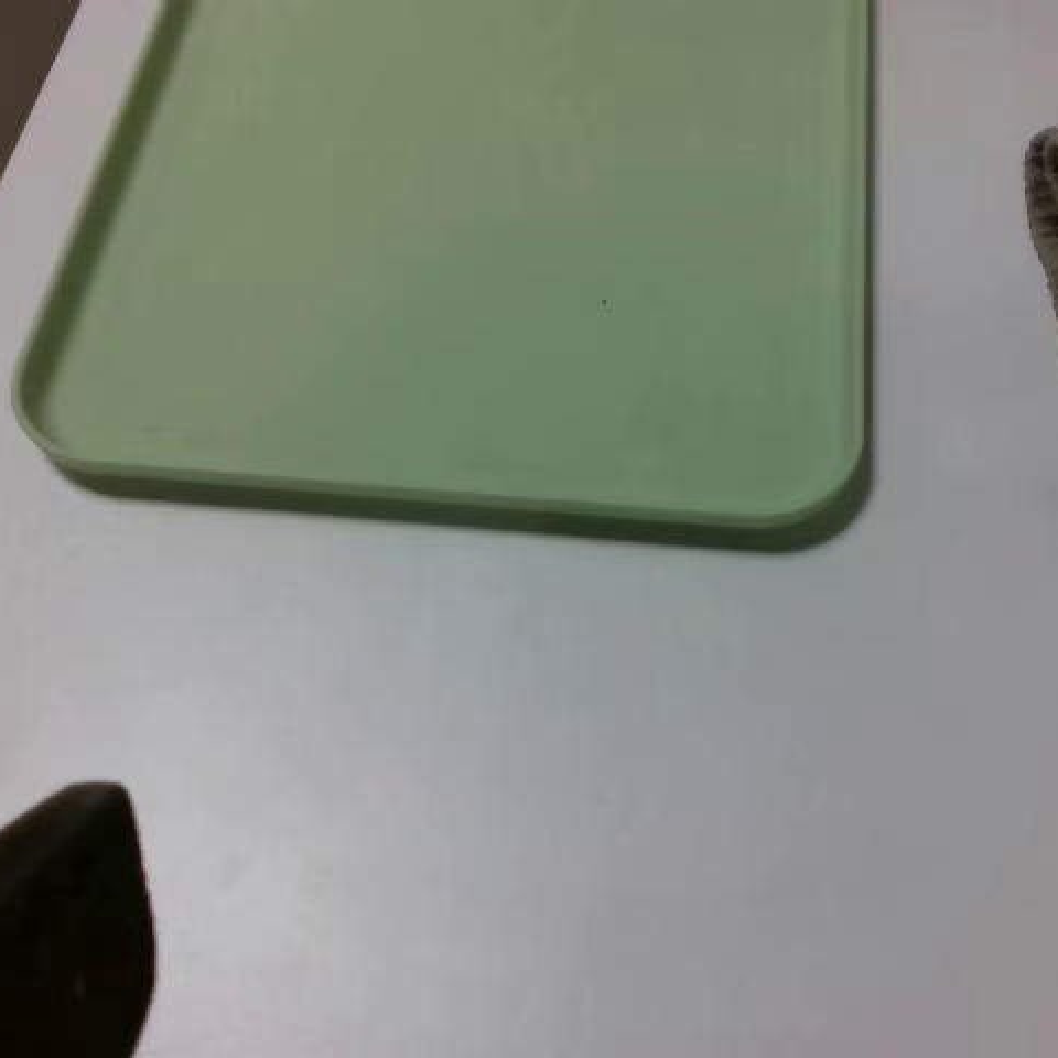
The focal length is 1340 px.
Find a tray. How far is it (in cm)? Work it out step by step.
Location: (430, 258)
Endpoints: (60, 267), (865, 267)
Size in pixels = 865 - 60 = 805 px
Physical size ≈ 26.4 cm
Depth = focal length * physical size / size in pixels = 1340 * 26.4 / 805 = 43.9 cm
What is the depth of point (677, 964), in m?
0.33
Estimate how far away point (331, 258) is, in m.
0.45
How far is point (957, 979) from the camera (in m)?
0.33
